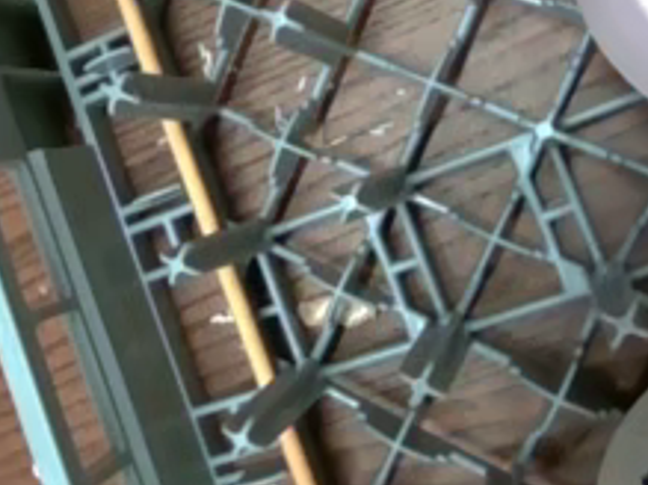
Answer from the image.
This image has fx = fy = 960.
Distance of the point at 569,406 from the lens?
a. 332 millimetres
b. 162 millimetres
c. 79 millimetres
a
Checking: how far is the point at 324,45 from my camera right now?
a. 1577 millimetres
b. 332 millimetres
c. 724 millimetres
b
From the camera, how far is the point at 45,143?
a. 333 millimetres
b. 160 millimetres
c. 111 millimetres
d. 231 millimetres
a
